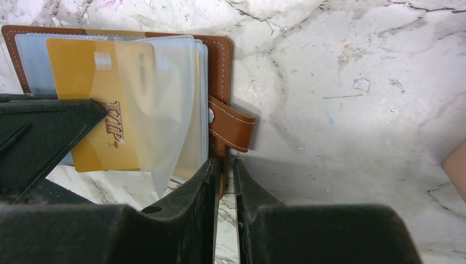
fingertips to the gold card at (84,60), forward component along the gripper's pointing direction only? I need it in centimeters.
approximately 3.5 cm

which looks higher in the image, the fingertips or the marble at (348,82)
the marble at (348,82)

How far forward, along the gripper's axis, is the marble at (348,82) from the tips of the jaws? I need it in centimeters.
approximately 0.6 cm

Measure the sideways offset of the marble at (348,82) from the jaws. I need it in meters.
0.058 m right

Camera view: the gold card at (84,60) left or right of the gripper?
left

